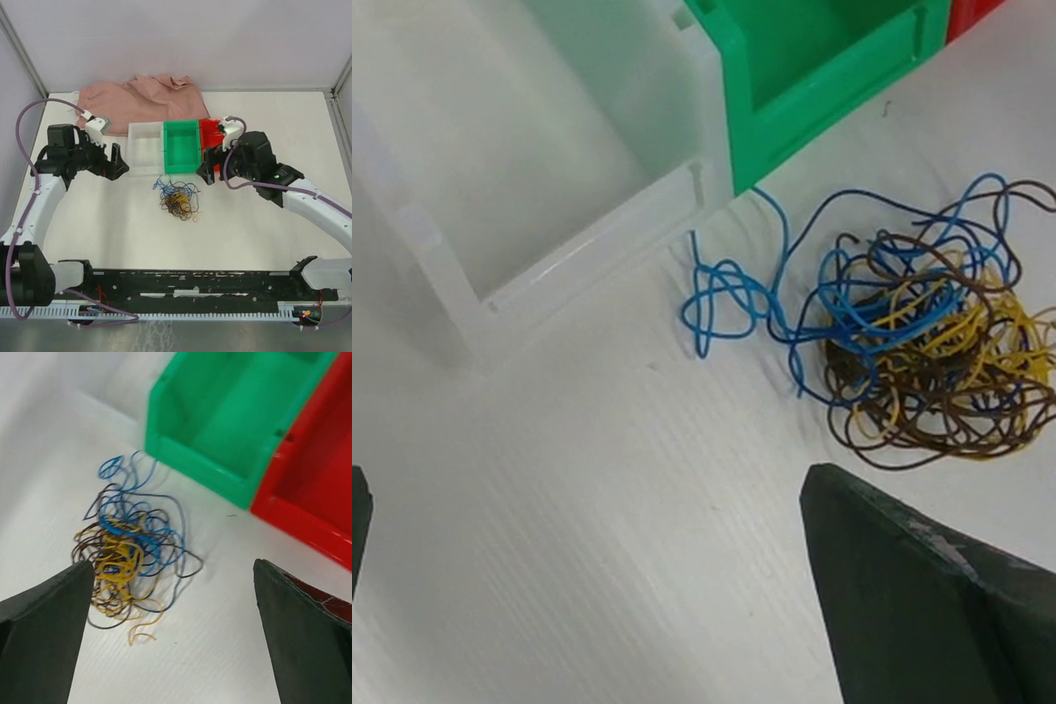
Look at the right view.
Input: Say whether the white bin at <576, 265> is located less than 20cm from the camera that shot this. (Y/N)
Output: N
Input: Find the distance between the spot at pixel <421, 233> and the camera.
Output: 21.7cm
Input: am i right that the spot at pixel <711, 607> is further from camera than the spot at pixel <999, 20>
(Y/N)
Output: N
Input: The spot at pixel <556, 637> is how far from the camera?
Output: 29.0cm
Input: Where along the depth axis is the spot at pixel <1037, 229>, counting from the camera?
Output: 39.1cm
